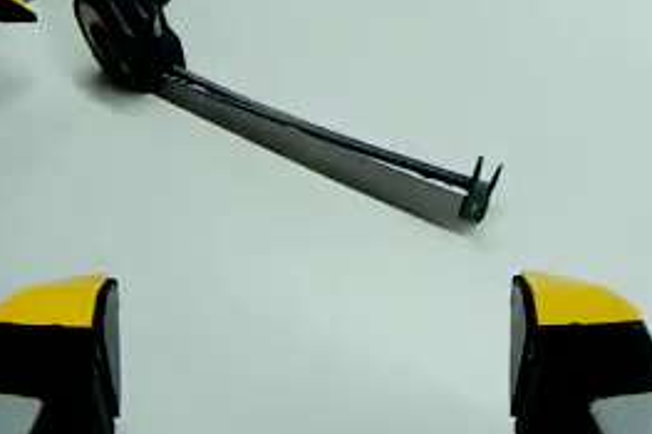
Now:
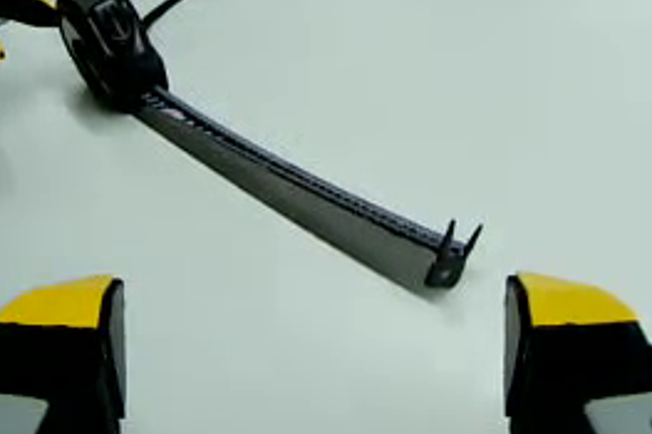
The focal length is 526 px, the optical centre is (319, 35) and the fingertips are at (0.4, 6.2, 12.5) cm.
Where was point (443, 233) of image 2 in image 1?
[470, 173]
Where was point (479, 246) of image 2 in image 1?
[501, 183]
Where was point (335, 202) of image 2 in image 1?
[367, 154]
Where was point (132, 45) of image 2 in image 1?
[152, 27]
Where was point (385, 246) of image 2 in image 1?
[415, 189]
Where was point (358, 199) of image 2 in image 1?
[387, 152]
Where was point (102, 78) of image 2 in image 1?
[123, 60]
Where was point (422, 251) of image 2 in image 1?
[452, 190]
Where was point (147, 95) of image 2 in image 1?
[166, 74]
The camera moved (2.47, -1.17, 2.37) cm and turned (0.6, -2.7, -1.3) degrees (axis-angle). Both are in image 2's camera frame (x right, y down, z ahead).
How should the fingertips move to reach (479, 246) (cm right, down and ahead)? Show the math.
In image 1: (501, 183)
Lens distortion: too large to triangulate
Depth ≈ 18.5 cm
Right of the camera ≈ 6.2 cm
Down from the camera ≈ 8.1 cm
Offset = (right, down, depth) − fingertips = (6.2, 8.1, 18.5) − (0.4, 6.2, 12.5) = (5.8, 1.9, 6.0) cm
Would the fingertips close on that exact spot? no
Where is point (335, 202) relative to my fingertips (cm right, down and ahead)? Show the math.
In image 1: (367, 154)
Lens distortion: small
Corrected for the turn = (367, 154) rotated by (-0.6, 2.7, 1.3) degrees = (389, 162)
Shift in x = 389 − 335 = 54 px
Pixels from centre = 389 − 319 = 70 px
Depth = (focal length × move right − pixels from centre × move ahead) / shift = (526 × 2.47 − 70 × 2.37) / 54 = (1299.22 − 165.9) / 54 = 1133.32 / 54 = 21.0 cm
Right of the camera ≈ 0.7 cm
Down from the camera ≈ 6.8 cm
Offset = (right, down, depth) − fingertips = (0.7, 6.8, 21.0) − (0.4, 6.2, 12.5) = (0.3, 0.6, 8.5) cm
Would the fingertips close on that exact spot? no
